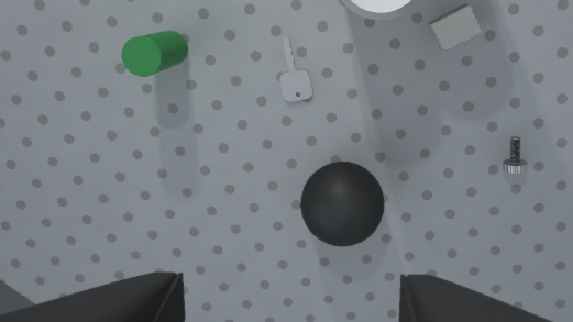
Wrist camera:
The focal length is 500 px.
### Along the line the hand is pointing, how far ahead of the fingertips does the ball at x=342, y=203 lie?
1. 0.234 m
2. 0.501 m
1. 0.234 m

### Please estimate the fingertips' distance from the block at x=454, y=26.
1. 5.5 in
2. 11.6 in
2. 11.6 in

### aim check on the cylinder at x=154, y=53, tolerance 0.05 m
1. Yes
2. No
2. No

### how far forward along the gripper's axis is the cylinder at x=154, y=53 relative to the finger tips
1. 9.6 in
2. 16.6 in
1. 9.6 in

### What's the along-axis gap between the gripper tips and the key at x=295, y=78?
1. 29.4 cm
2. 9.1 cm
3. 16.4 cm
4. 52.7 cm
1. 29.4 cm

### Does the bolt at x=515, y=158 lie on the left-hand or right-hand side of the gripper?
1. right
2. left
1. right

